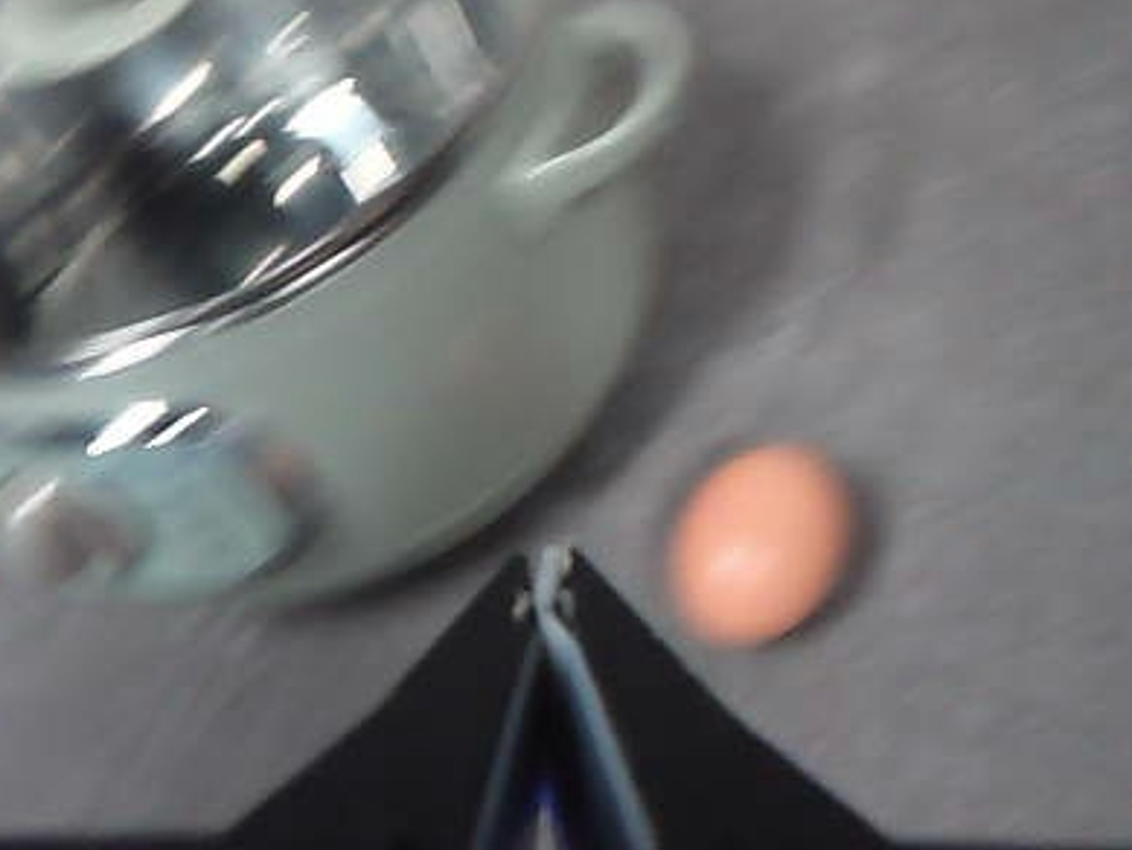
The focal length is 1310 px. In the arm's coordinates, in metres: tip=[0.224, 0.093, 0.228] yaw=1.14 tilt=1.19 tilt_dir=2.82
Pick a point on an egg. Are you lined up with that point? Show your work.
Egg: pixel (763, 542)
Spot straight below the gripper: below the picture
Gap right in the picture ≈ 0.016 m
Gap up in the picture ≈ 0.135 m
Picture right, in the arm's axes = (cos(yaw), sin(yaw)) = (cos(1.14), sin(1.14)) = (0.418, 0.909)
Picture up, in the arm's axes = (-sin(yaw), cos(yaw)) = (-0.909, 0.418)
Move = gap right × picture right + gap up × picture up = 0.016 × (0.418, 0.909) + 0.135 × (-0.909, 0.418) = (-0.116, 0.071) m
Goal = tip + move = (0.224, 0.093) + (-0.116, 0.071) = (0.108, 0.164) m
Length of the move = √((-0.116)² + 0.071²) = 0.136 m
Lined up (within 0.02 m)? 0.136 ≥ 0.02, so no
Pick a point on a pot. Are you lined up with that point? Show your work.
Pot: pixel (379, 368)
Spot straight below the gripper: below the picture
Gap right in the picture ≈ -0.071 m
Gap up in the picture ≈ 0.154 m
Picture right, in the arm's axes = (cos(yaw), sin(yaw)) = (cos(1.14), sin(1.14)) = (0.418, 0.909)
Picture up, in the arm's axes = (-sin(yaw), cos(yaw)) = (-0.909, 0.418)
Move = gap right × picture right + gap up × picture up = -0.071 × (0.418, 0.909) + 0.154 × (-0.909, 0.418) = (-0.170, 0.000) m
Goal = tip + move = (0.224, 0.093) + (-0.170, 0.000) = (0.054, 0.093) m
Length of the move = √((-0.170)² + 0.000²) = 0.170 m
Lined up (within 0.02 m)? 0.170 ≥ 0.02, so no
